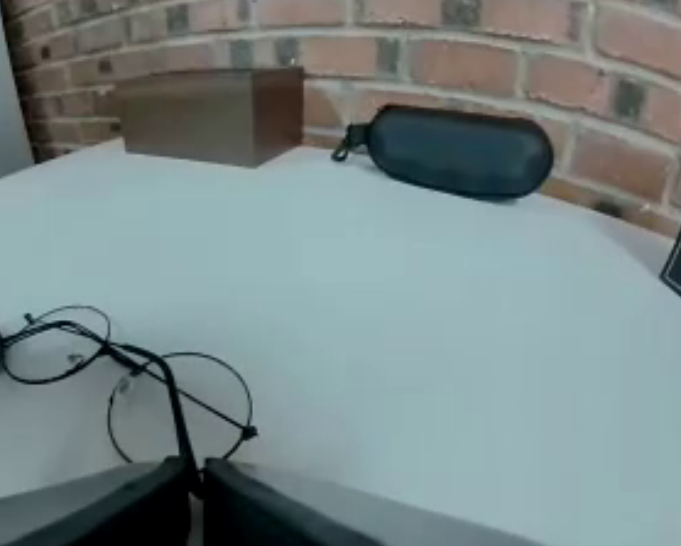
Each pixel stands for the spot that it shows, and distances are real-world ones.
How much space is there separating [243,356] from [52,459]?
3.72 inches

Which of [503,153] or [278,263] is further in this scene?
[503,153]

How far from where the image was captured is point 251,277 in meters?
0.216

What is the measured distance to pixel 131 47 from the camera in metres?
0.467

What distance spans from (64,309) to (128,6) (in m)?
0.533

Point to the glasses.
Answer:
(155, 383)

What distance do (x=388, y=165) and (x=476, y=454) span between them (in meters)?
0.275

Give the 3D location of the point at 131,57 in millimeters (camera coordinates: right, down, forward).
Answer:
(-307, -358, 477)

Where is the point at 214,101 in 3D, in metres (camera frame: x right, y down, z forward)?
(-0.118, -0.178, 0.345)

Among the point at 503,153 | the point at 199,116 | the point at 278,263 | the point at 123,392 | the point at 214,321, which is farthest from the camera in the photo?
the point at 199,116

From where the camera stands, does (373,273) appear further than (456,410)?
Yes

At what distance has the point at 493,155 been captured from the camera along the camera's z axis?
32.2cm

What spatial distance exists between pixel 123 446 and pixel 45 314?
10.6 cm

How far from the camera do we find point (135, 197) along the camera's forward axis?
30.0 cm

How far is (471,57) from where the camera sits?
0.371 m

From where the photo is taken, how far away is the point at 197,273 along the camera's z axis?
21.3 centimetres

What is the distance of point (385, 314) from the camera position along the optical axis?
0.673ft

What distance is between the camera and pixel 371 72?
0.408 metres
